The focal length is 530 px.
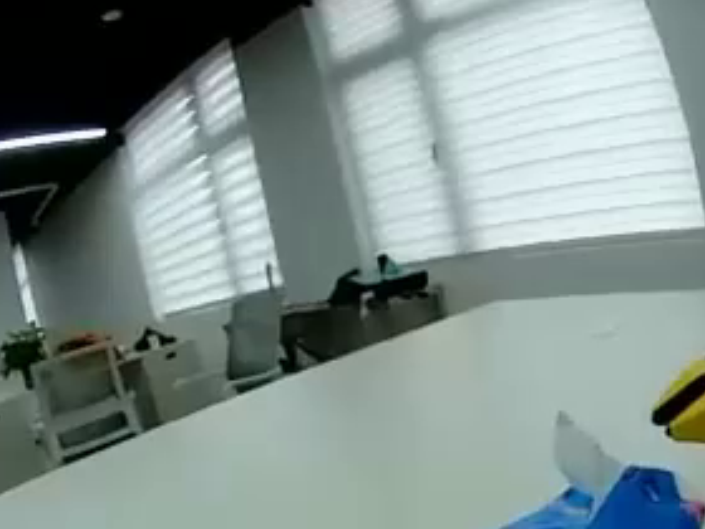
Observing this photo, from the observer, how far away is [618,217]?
1.994 metres

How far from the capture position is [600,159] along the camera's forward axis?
201.9 centimetres

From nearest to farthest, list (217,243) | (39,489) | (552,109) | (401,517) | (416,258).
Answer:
(401,517) < (39,489) < (552,109) < (416,258) < (217,243)

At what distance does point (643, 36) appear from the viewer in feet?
5.948

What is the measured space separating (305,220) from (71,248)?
3.486 meters

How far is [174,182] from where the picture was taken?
394.2cm

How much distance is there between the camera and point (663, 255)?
1.857 metres

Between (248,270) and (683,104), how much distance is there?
106.66 inches

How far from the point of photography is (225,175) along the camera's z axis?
3547 mm

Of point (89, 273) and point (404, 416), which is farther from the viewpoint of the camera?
point (89, 273)

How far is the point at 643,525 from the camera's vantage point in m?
0.219

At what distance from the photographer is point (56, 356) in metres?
2.541

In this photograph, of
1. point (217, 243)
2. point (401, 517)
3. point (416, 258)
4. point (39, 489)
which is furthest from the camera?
point (217, 243)

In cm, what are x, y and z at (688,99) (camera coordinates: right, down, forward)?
(126.8, -73.6, 171.6)

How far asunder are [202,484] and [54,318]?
5.771 metres

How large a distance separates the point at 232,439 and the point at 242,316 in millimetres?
2064

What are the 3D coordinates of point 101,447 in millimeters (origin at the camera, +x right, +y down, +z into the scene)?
(-1322, 892, 2456)

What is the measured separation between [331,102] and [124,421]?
2.058m

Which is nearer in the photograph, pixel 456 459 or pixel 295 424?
pixel 456 459

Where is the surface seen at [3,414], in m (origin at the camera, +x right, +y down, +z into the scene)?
(-1.783, 0.648, 2.228)

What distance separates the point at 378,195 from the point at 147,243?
2424 mm

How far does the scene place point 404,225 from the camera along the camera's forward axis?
2685 millimetres
